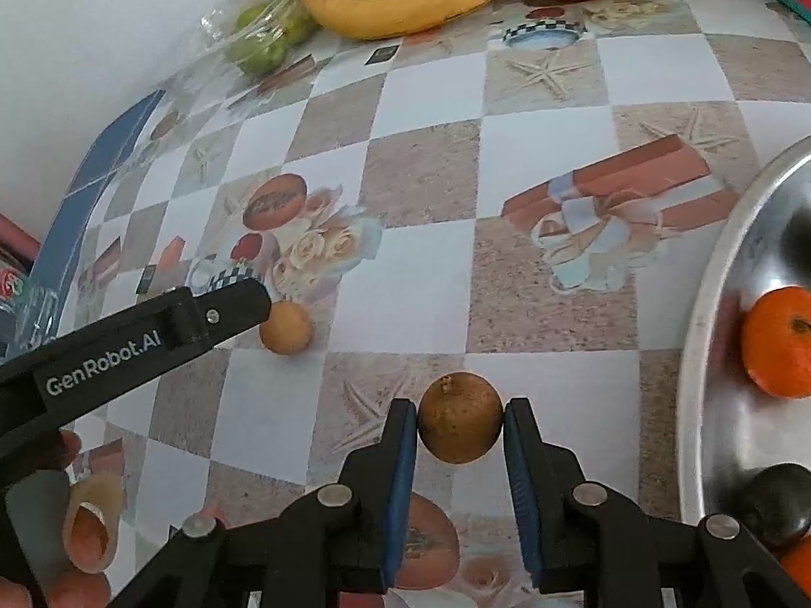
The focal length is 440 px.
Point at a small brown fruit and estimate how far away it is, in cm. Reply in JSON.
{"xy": [460, 416], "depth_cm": 11.8}
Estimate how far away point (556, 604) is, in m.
0.124
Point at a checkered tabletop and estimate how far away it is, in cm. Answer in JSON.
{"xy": [428, 162], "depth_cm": 22.0}
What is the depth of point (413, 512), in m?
0.155
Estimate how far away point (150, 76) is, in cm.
47.7
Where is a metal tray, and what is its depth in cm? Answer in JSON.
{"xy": [716, 306], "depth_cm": 11.7}
